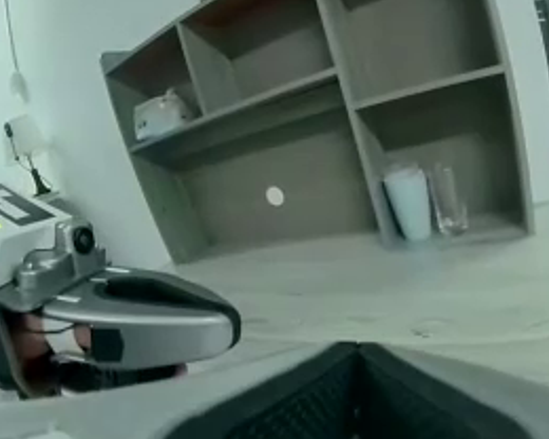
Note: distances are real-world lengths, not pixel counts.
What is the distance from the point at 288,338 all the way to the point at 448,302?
0.743 ft

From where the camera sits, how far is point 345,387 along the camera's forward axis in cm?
10.1

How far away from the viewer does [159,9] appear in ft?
2.475

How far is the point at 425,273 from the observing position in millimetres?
455

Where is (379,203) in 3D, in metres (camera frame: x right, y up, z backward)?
(0.185, 0.027, -0.547)

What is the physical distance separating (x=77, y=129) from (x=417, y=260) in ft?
4.221

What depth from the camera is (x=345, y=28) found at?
51.1 cm

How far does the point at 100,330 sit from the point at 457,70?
61.1 cm

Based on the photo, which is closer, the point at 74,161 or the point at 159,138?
the point at 159,138

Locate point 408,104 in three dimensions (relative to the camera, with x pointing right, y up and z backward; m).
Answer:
(0.252, 0.223, -0.547)

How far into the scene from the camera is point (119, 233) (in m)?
1.248

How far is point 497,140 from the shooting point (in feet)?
1.575

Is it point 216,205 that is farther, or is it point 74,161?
point 74,161

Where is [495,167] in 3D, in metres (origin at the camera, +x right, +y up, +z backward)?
(0.415, 0.093, -0.502)

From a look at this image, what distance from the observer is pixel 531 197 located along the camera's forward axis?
0.398 m

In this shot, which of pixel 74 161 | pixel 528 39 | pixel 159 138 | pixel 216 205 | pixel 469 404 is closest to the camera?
pixel 469 404

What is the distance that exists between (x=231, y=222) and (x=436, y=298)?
650mm

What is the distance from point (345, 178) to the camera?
690mm

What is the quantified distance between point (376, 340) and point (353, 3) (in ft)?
1.952

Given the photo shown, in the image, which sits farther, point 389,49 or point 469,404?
point 389,49

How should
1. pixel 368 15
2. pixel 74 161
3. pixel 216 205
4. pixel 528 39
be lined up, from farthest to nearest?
1. pixel 74 161
2. pixel 216 205
3. pixel 368 15
4. pixel 528 39

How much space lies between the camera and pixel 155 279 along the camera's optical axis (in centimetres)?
21.4

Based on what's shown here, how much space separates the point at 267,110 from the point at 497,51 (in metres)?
0.483
